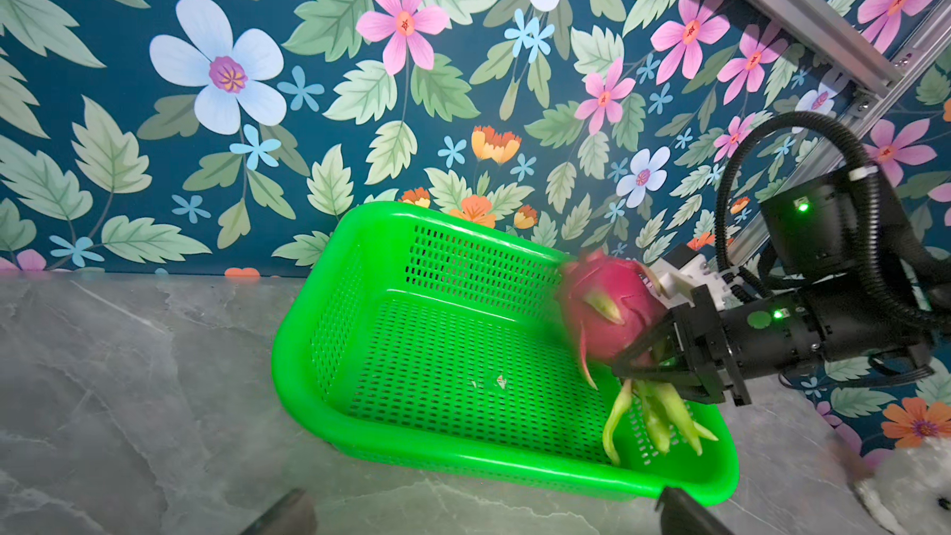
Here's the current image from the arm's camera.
Query: What is the distance between the camera and the dragon fruit near 611,307?
Result: approx. 0.335 meters
Query: What is the distance between the camera and the green basket near 426,312?
Result: approx. 0.426 meters
Query: Determine if the dragon fruit near 611,307 is positioned left of the end effector. (yes/no)
Result: no
